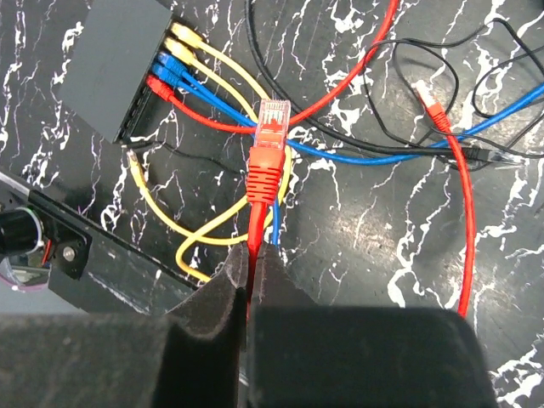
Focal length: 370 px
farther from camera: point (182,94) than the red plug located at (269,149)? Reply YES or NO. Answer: YES
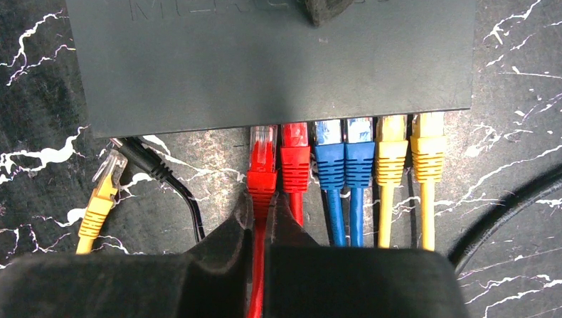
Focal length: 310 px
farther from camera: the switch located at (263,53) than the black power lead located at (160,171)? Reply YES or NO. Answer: NO
